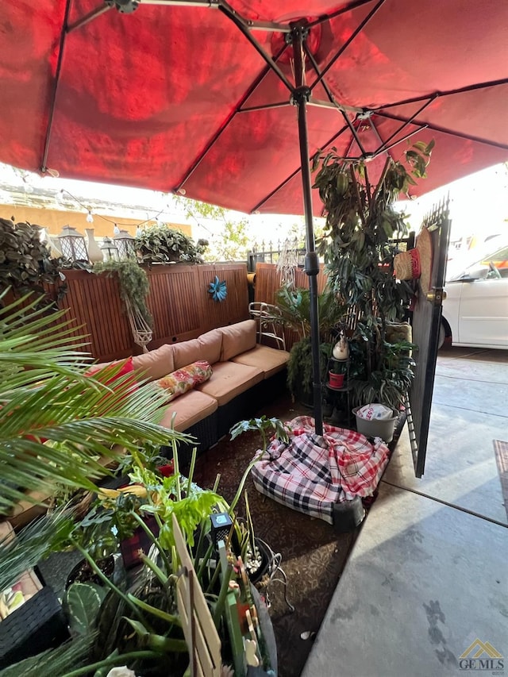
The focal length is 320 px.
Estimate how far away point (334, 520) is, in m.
1.673
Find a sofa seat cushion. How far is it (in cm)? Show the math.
Pixel: (230, 381)
Opposite edges: (200, 390), (261, 371)
Span in pixels = √((261 - 200)² + (390 - 371)²) = 64 px
Physical span ≈ 51.5 cm
Distance = focal length × physical span / span in pixels = 320 × 51.5 / 64 = 257.5 cm
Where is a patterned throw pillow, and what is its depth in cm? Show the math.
Pixel: (186, 378)
Opposite edges: (161, 387), (210, 367)
Span in pixels = √((210 - 161)² + (387 - 367)²) = 53 px
Physical span ≈ 40.1 cm
Distance = focal length × physical span / span in pixels = 320 × 40.1 / 53 = 242.1 cm
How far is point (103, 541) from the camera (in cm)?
107.2
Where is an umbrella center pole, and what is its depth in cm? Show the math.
Pixel: (306, 190)
Opposite edges: (300, 22), (319, 432)
Span in pixels = √((319 - 300)² + (432 - 22)²) = 410 px
Physical span ≈ 211.3 cm
Distance = focal length × physical span / span in pixels = 320 × 211.3 / 410 = 164.9 cm
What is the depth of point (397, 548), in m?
1.572
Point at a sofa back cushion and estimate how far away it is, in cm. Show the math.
Pixel: (198, 349)
Opposite edges: (167, 372), (221, 340)
Span in pixels = √((221 - 167)² + (372 - 340)²) = 63 px
Physical span ≈ 54.4 cm
Distance = focal length × physical span / span in pixels = 320 × 54.4 / 63 = 276.3 cm
